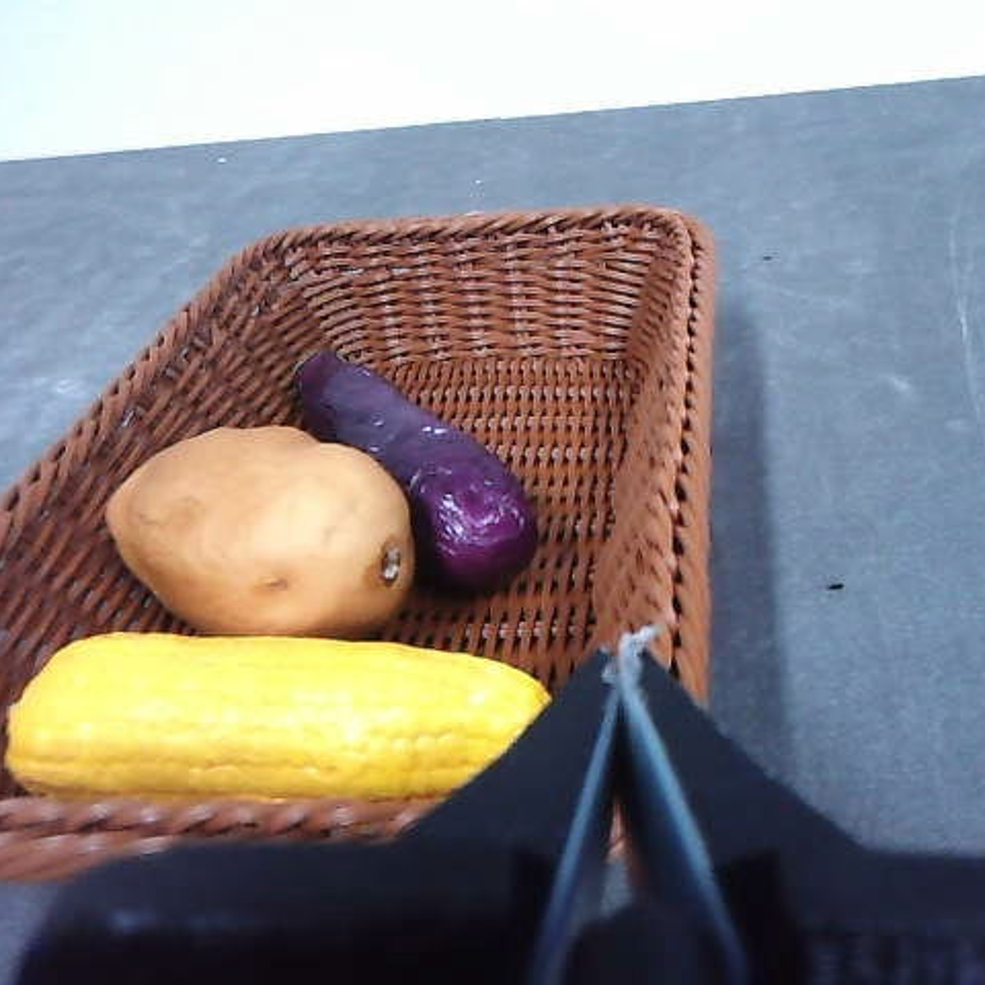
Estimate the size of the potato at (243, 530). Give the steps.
True size ≈ 8.1 cm
Edges: (109, 528), (411, 534)
Apparent size = √((411 - 109)² + (534 - 528)²) = 302 px
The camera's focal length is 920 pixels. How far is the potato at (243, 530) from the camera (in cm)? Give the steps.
Distance from the camera = focal length · true size / apparent size = 920 · 8.1 / 302 = 24.7 cm
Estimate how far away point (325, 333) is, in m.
0.384
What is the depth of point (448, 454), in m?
0.268
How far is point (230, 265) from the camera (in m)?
0.360
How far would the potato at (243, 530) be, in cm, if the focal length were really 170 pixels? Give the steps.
Distance from the camera = focal length · true size / apparent size = 170 · 8.1 / 302 = 4.6 cm
